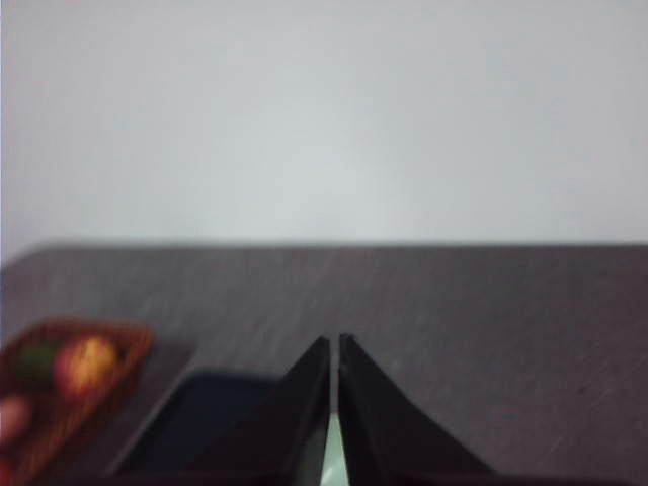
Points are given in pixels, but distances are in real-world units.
How far is pixel [602, 128] located from pixel [52, 85]?
Answer: 87.1 cm
Checking: how far is pixel [52, 85] from my camera right now?
Answer: 80.0 cm
What's the spatial distance between pixel [118, 338] and pixel [590, 155]?
Answer: 64.9 cm
What's the depth to pixel [540, 274]?
Answer: 63.2 cm
Along the optical axis, what's the offset from pixel [118, 338] to pixel [416, 102]?
Answer: 8.7 cm
Does pixel [505, 158] sit beyond the 100 cm mark from the camera?
Answer: no
I want to know how far pixel [602, 128] is from the camera.
Answer: 59.5 cm
